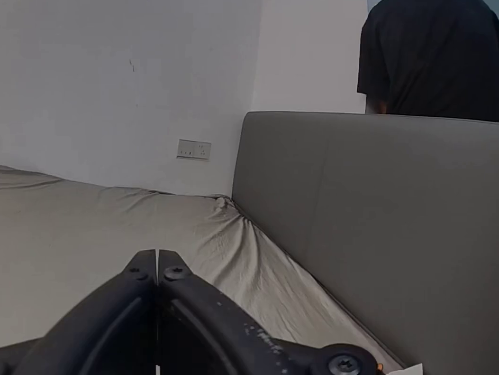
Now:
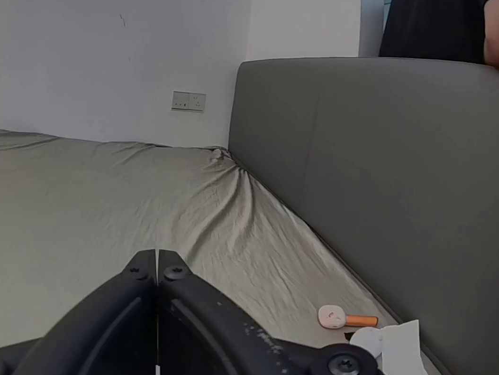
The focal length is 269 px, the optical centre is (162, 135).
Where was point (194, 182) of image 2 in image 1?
[199, 233]
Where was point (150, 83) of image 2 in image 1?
[156, 130]
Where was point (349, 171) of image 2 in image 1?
[355, 226]
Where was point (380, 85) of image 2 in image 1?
[387, 143]
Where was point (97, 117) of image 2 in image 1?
[102, 161]
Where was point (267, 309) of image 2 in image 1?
hidden
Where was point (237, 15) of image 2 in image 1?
[244, 65]
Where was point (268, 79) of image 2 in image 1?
[275, 131]
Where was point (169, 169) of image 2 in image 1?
[174, 218]
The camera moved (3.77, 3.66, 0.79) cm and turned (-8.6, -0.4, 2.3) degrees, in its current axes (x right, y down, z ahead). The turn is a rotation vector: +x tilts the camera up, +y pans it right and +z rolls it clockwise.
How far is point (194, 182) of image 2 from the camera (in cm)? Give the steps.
In image 1: (199, 233)
Lens distortion: small
Corrected for the turn = (199, 233) rotated by (8.6, 0.4, -2.3) degrees = (202, 188)
Disparity in x = 202 − 194 = 8 px, too small to triangulate
Estimated depth ≈ 101.1 cm
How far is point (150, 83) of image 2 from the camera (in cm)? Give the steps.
In image 1: (156, 130)
Lens distortion: small
Corrected for the turn = (156, 130) rotated by (8.6, 0.4, -2.3) degrees = (157, 89)
Disparity in x = 157 − 150 = 7 px, too small to triangulate
Estimated depth ≈ 140.3 cm
